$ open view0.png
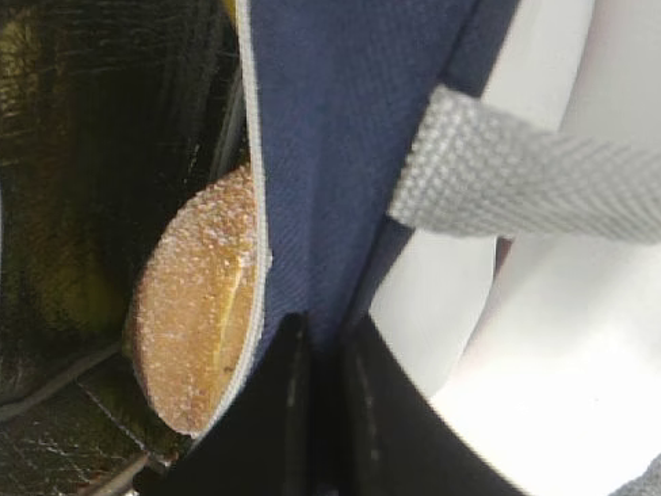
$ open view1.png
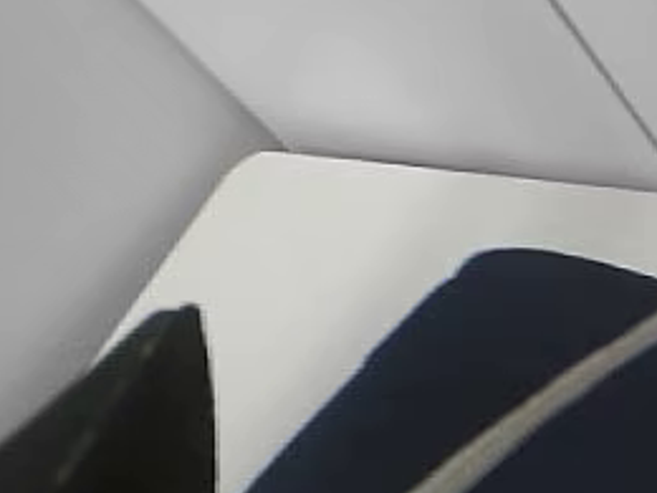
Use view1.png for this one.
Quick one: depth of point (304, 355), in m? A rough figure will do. 0.73
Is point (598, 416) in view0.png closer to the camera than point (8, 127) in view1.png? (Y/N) Y.
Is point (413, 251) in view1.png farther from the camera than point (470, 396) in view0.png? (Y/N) Y.
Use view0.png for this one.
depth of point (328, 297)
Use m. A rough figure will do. 0.11
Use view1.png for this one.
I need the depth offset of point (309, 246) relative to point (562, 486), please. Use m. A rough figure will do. 0.50
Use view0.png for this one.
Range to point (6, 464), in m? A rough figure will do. 0.24
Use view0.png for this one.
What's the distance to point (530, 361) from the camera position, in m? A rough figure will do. 0.28
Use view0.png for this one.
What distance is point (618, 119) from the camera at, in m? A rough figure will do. 0.25
